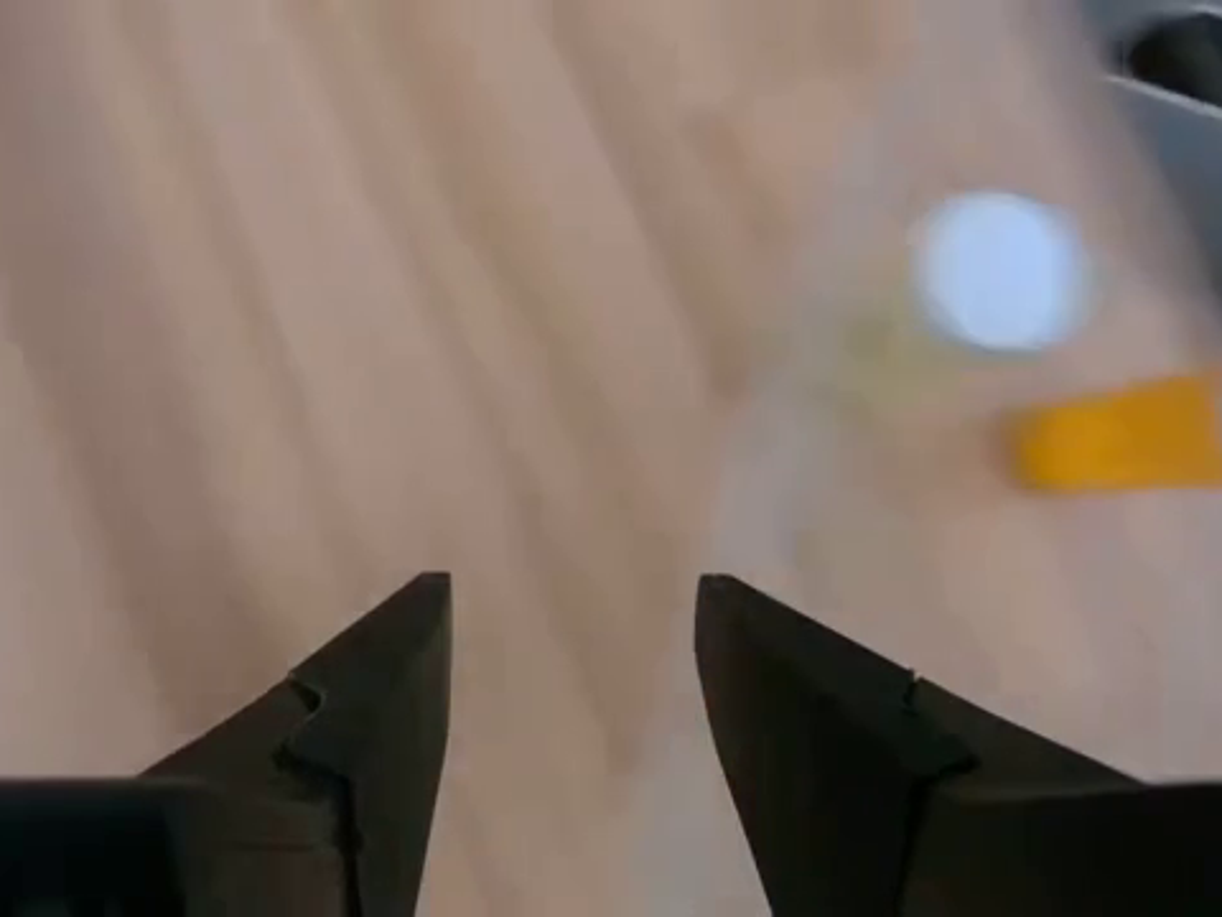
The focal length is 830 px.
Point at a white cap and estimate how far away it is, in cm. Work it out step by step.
Location: (1001, 258)
Edge pixels: (1001, 192), (1001, 350)
Apparent span = 350 − 192 = 158 px
Actual span ≈ 2.6 cm
Depth = focal length × actual span ÷ apparent span = 830 × 2.6 ÷ 158 = 13.7 cm
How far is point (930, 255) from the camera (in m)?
0.13
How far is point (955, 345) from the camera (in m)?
0.14
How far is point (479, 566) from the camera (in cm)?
18.8
